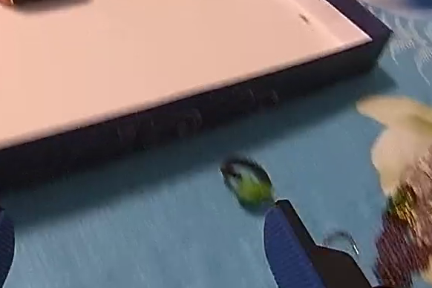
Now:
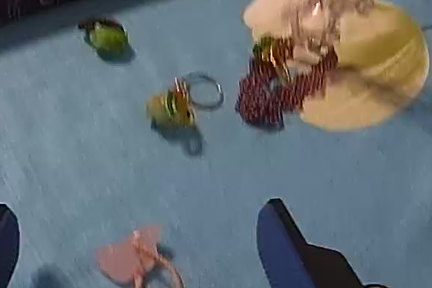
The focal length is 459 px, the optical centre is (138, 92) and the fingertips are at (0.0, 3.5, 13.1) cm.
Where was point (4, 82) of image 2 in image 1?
[144, 234]
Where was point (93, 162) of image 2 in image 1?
out of view
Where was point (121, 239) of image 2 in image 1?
out of view
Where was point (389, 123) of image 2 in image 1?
out of view
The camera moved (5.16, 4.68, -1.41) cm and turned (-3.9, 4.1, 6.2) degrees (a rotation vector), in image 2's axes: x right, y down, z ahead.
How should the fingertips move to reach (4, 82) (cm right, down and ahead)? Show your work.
Same point in image 1: (144, 234)
Lens distortion: small
With the camera's turn undone = (144, 234) rotated by (3.9, -4.1, -6.2) degrees = (125, 201)
Parallax in x = 125 - 4 = 121 px
Pixels from centre = 125 - 138 = -13 px
Depth = (focal length * move right - pixels from centre * move ahead) / parallax = (459 * 5.16 - (-13) * (-1.41)) / 121 = (2368.44 - 18.33) / 121 = 2350.11 / 121 = 19.4 cm
Right of the camera ≈ -5.9 cm
Down from the camera ≈ -0.5 cm
Offset = (right, down, depth) - fingertips = (-5.9, -0.5, 19.4) - (0.0, 3.5, 13.1) = (-5.9, -4.0, 6.3) cm
Between the fingers? no
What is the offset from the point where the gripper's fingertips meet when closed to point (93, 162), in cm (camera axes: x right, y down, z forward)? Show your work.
Same point in image 1: out of view, so can't triangulate
Depth by eye ≈ 16.5 cm
Right of the camera = (x - centre x) * depth / focal length = (93 - 138) * 16.5 / 459 = -1.6 cm
Down from the camera = (y - centre y) * depth / focal length = (162 - 92) * 16.5 / 459 = 2.5 cm
Offset = (right, down, depth) - fingertips = (-1.6, 2.5, 16.5) - (0.0, 3.5, 13.1) = (-1.6, -1.0, 3.4) cm
Between the fingers? no
